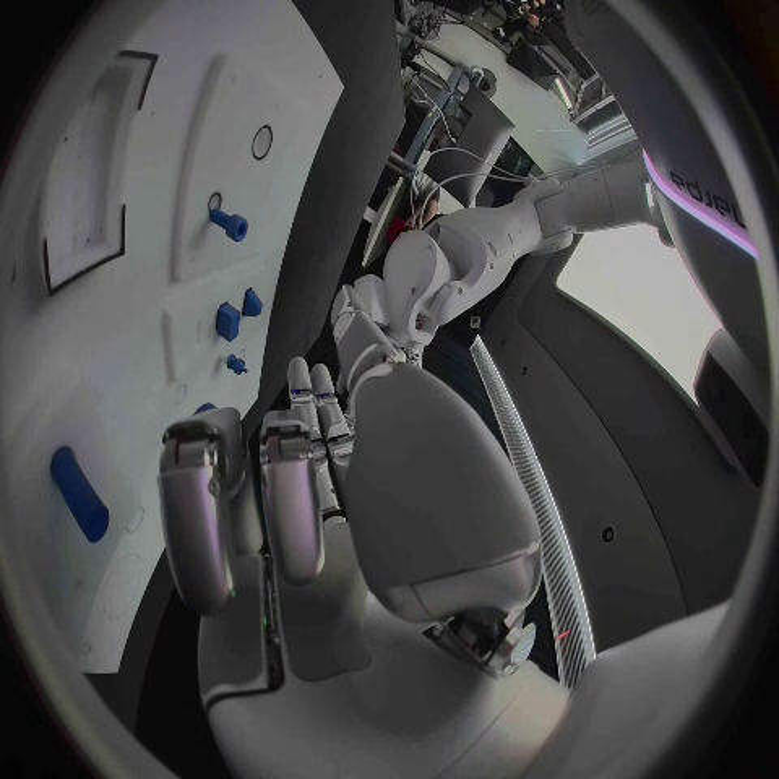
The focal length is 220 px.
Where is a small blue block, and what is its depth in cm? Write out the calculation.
Location: (228, 317)
Edges: (228, 304), (228, 341)
Size in pixels = 341 - 304 = 37 px
Actual size: about 2.6 cm
Distance = focal length * actual size / size in pixels = 220 * 2.6 / 37 = 15.5 cm
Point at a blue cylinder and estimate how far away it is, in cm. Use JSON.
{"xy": [236, 228], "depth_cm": 10.1}
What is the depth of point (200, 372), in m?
0.154
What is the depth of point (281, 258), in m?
0.226
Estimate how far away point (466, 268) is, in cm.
25.3
